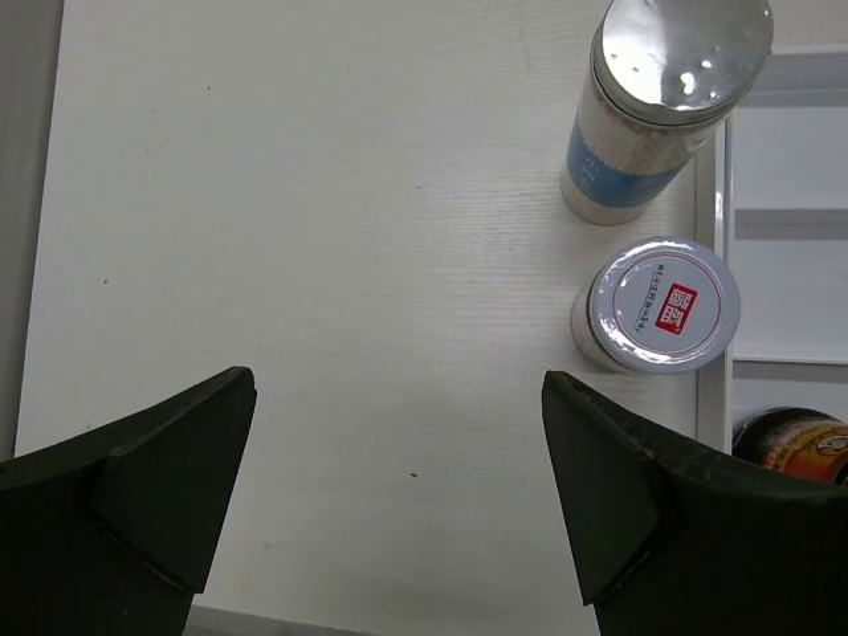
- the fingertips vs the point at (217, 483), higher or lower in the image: Higher.
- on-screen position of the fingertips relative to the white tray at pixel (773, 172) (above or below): Below.
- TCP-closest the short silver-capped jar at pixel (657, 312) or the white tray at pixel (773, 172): The short silver-capped jar.
